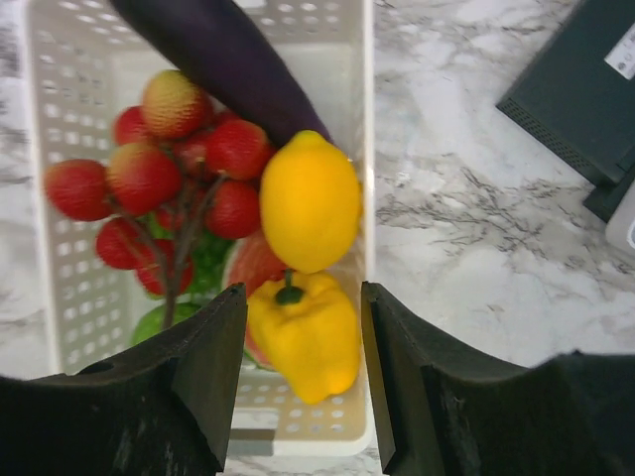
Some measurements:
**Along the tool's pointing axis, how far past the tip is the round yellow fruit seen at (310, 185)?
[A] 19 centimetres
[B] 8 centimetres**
B

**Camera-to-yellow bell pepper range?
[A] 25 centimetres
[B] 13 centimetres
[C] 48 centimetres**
A

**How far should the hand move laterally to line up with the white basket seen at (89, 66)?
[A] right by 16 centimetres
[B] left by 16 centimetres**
B

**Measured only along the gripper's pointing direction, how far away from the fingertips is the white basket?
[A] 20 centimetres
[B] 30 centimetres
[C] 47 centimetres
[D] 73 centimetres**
A

